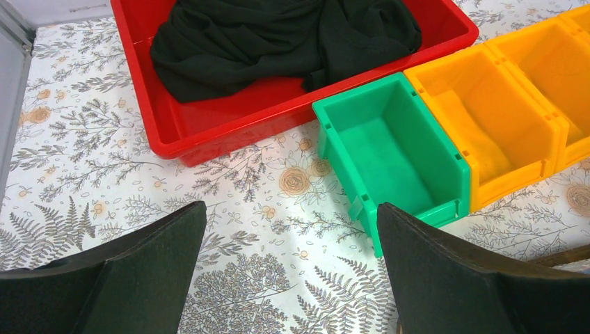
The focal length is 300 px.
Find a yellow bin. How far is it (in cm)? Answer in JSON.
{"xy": [500, 128], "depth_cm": 38.8}
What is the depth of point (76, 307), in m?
0.06
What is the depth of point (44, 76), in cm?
46.4
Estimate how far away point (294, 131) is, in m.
0.42
